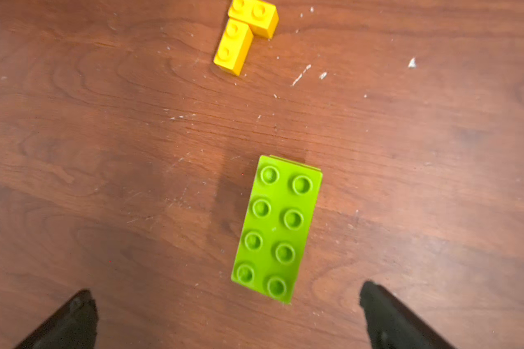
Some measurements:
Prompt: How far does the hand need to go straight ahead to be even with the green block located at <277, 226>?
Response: 4.1 cm

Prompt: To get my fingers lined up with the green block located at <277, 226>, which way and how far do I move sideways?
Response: right: 2.2 cm

